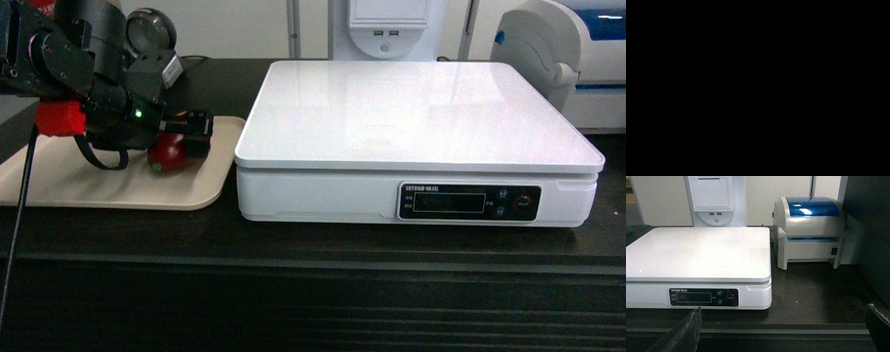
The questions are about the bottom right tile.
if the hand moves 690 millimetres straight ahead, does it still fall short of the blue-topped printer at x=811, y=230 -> Nope.
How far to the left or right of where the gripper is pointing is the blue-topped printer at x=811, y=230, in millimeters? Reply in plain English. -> It comes to 108 millimetres to the right.
